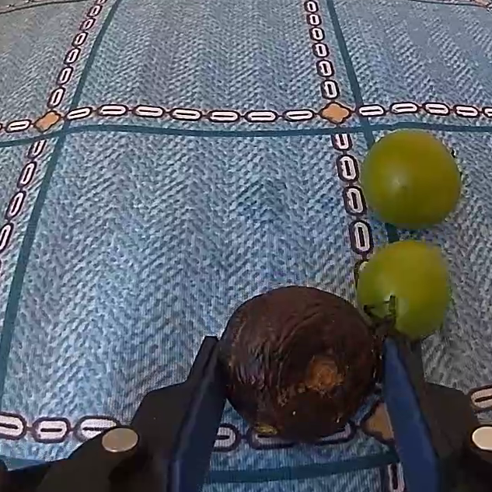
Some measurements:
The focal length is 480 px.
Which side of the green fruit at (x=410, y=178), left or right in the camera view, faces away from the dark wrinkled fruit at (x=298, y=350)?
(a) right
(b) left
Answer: a
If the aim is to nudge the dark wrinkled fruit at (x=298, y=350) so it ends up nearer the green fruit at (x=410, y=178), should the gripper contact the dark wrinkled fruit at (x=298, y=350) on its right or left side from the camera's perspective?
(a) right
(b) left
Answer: b
